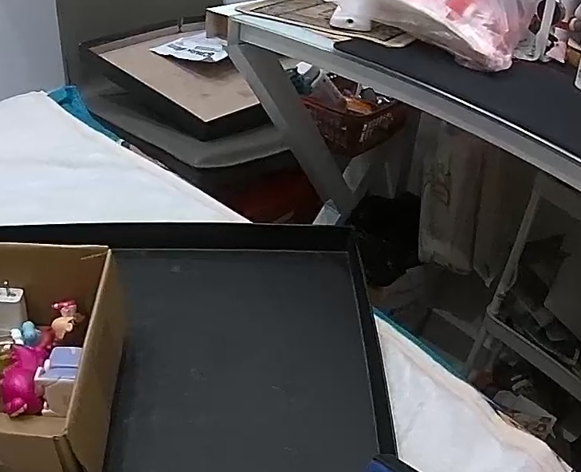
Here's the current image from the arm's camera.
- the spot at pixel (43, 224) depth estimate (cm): 60.8
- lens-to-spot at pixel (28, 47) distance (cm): 181.5
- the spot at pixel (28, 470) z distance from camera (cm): 34.5
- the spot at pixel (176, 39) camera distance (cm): 111.7
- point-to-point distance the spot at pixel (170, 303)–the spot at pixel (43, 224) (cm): 17.5
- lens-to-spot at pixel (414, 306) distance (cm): 111.1
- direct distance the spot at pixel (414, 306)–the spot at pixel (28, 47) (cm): 152.7
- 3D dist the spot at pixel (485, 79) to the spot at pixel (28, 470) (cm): 50.9
